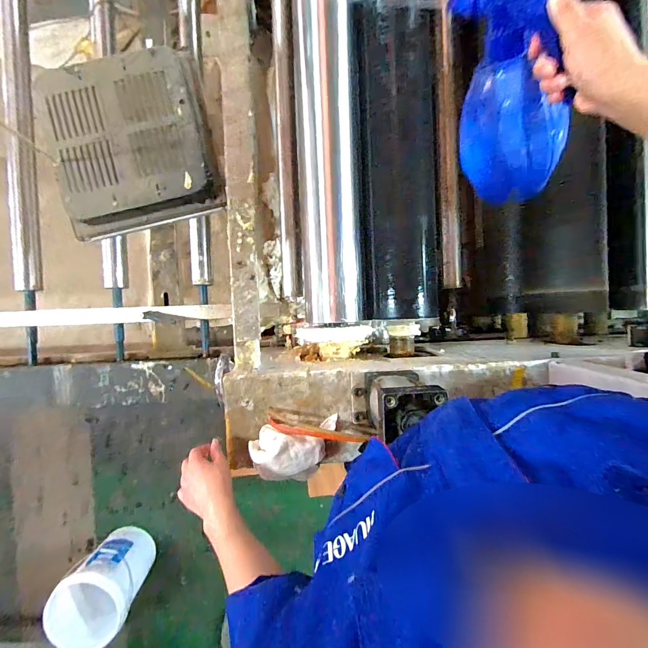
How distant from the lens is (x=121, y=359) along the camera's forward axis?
3.252 feet

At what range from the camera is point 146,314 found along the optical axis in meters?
0.91

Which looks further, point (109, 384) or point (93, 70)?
point (109, 384)

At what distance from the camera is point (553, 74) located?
1.088ft

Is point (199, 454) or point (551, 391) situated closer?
point (551, 391)

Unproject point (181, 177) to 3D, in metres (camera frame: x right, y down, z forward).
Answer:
(-0.254, -0.263, 0.591)

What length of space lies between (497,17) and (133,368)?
102.9 centimetres

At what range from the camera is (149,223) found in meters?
0.65

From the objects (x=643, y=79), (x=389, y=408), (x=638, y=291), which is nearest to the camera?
(x=643, y=79)

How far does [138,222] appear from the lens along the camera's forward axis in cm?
64.3

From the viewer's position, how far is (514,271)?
1029 mm

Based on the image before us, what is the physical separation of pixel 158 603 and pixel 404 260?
86.72 inches

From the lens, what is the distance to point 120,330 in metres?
0.99

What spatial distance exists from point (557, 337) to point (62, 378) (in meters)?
1.35

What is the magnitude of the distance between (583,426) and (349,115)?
0.81 m

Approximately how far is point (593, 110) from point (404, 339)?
0.60m

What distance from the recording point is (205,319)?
994 mm

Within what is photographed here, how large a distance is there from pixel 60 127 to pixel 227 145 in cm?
29.0

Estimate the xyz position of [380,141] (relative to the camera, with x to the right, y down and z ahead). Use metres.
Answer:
(0.142, -0.459, 0.823)

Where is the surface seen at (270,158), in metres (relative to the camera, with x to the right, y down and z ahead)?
(-0.201, -0.630, 1.249)

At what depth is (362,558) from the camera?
0.26 metres

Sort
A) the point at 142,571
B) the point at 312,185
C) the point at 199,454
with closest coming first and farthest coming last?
the point at 199,454 < the point at 312,185 < the point at 142,571

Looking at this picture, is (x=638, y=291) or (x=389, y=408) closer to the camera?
(x=389, y=408)
